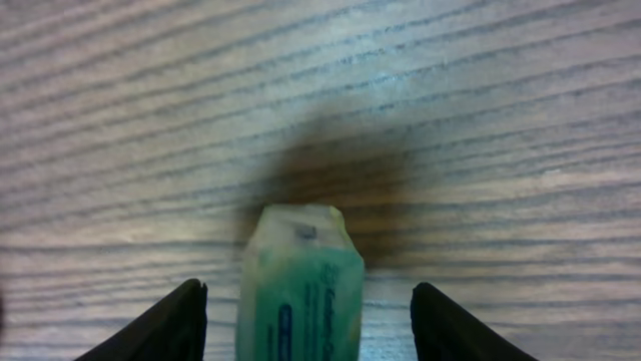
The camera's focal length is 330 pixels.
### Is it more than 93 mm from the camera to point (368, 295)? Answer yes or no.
Yes.

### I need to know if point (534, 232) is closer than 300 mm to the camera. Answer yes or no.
Yes.

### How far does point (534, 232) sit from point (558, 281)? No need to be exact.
Approximately 19 mm.

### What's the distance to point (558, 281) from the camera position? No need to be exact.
It's roughly 109 mm from the lens.

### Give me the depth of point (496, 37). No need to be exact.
104 mm, roughly.

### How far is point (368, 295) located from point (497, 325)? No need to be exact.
Best guess: 46 mm.

